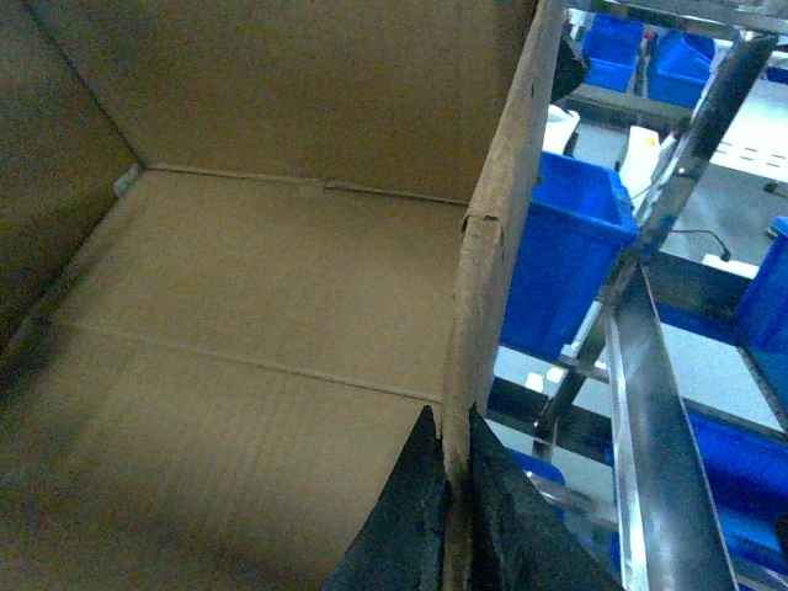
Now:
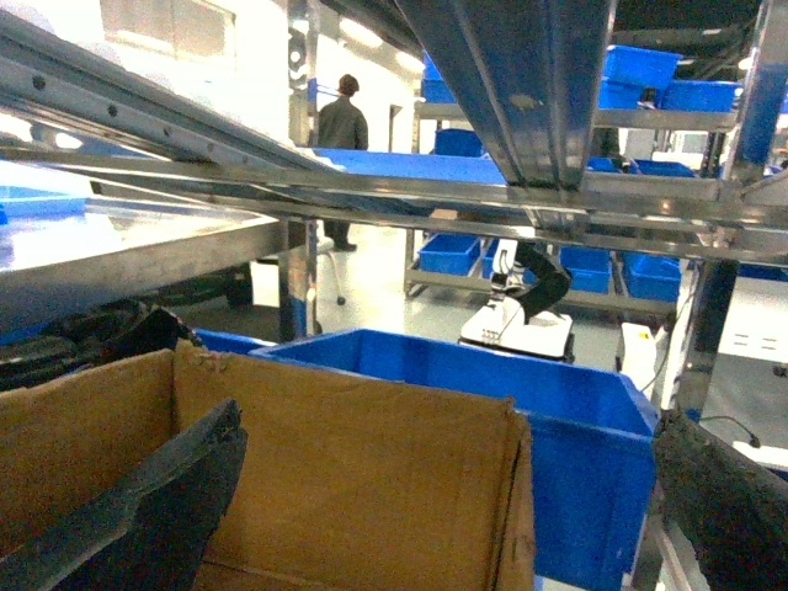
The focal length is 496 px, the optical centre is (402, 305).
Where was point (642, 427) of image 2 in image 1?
[615, 218]
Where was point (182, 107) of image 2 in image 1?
out of view
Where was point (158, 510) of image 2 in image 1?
on the gripper
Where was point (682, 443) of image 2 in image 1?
on the gripper
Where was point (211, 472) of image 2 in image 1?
on the gripper
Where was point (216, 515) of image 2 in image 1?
on the gripper
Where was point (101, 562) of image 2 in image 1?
on the gripper
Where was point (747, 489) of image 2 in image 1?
on the gripper
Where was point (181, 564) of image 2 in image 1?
on the gripper
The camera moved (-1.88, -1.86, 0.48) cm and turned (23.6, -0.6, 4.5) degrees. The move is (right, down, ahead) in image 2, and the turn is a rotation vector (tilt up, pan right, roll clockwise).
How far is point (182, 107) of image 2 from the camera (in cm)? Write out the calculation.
In image 1: out of view, so can't triangulate
Depth by eye ≈ 32.5 cm
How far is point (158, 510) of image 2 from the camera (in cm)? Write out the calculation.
In image 1: it moves with the camera, so can't triangulate
Depth by eye ≈ 7.0 cm
